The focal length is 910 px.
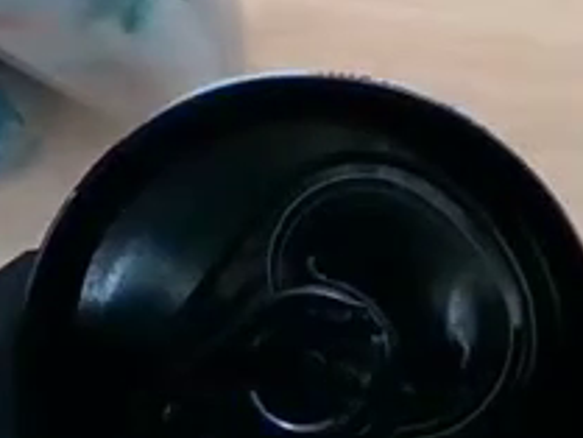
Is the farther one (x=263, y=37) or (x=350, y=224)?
(x=263, y=37)

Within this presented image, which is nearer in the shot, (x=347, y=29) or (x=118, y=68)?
(x=118, y=68)

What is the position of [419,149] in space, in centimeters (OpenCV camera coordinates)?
(1.2, -0.7, 8.6)

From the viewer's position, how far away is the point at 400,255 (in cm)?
8.6

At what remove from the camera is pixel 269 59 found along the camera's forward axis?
27.8 centimetres

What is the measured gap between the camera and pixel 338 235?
0.284 ft

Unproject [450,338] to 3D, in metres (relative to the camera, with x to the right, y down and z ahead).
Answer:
(0.015, 0.011, 0.086)

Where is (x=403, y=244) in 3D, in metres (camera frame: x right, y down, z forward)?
(0.010, 0.002, 0.086)

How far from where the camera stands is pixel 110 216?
8.8 cm

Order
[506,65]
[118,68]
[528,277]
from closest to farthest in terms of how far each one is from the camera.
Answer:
[528,277] < [118,68] < [506,65]

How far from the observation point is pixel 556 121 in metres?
0.273

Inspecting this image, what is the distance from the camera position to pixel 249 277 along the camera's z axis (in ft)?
0.286

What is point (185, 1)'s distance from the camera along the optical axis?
0.597 feet

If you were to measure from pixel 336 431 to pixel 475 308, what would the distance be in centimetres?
1.7

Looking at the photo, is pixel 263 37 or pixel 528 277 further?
pixel 263 37

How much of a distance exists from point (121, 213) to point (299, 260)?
1.8 centimetres

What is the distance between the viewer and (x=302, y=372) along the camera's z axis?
0.086 meters

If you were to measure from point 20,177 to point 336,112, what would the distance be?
0.213m

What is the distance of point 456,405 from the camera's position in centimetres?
8.6

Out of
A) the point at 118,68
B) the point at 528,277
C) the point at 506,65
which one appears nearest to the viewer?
the point at 528,277

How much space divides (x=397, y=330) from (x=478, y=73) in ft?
0.663

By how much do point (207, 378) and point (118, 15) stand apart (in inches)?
3.59

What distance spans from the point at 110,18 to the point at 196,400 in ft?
0.298
